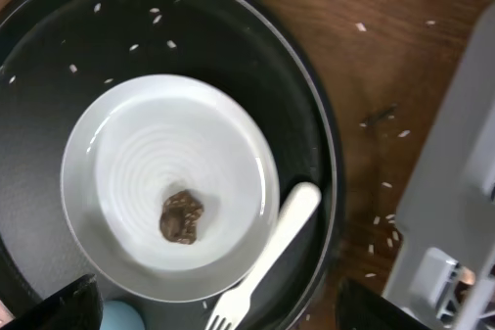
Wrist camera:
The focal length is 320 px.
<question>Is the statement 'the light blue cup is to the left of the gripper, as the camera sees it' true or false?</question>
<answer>True.</answer>
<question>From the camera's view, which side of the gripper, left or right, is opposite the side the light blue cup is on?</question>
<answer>Right.</answer>
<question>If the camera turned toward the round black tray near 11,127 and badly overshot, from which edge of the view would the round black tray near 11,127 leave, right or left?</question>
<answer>Right.</answer>
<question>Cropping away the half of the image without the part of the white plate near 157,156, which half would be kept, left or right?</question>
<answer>Left.</answer>
